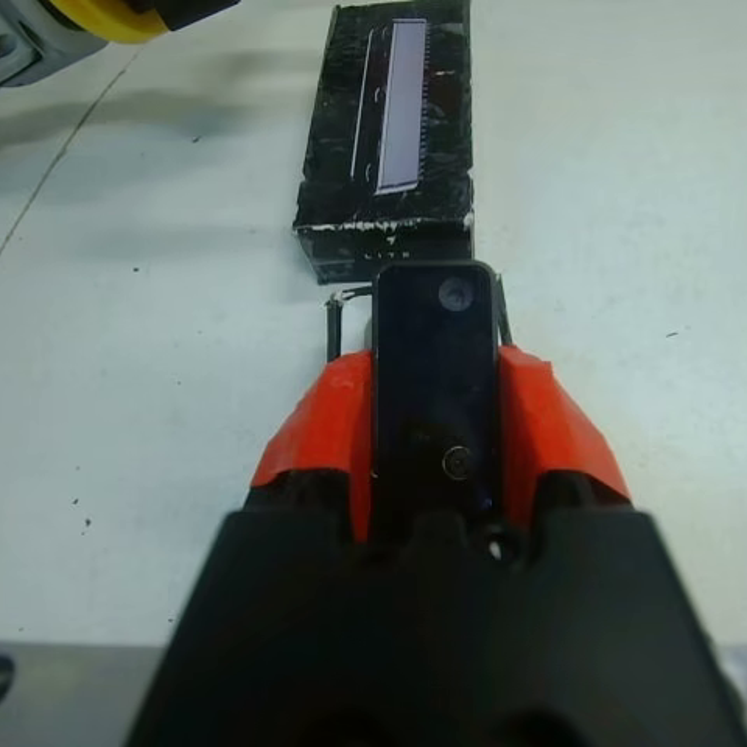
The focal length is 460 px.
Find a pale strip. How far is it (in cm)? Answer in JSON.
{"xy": [403, 94], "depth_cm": 16.0}
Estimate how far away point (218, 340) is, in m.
0.160
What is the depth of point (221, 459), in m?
0.143
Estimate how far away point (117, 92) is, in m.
0.222
